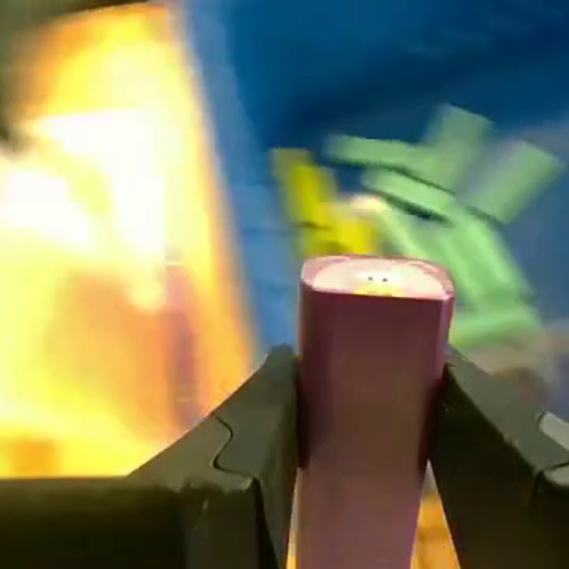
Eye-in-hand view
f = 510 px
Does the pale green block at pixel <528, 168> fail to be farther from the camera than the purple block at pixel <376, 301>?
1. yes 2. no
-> 2.
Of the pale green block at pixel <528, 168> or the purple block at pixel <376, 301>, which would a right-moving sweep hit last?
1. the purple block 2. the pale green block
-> 2.
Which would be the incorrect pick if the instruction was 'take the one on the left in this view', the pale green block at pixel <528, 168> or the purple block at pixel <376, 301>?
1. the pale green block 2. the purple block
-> 1.
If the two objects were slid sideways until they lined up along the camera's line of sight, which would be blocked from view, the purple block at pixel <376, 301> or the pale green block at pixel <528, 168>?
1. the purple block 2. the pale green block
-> 2.
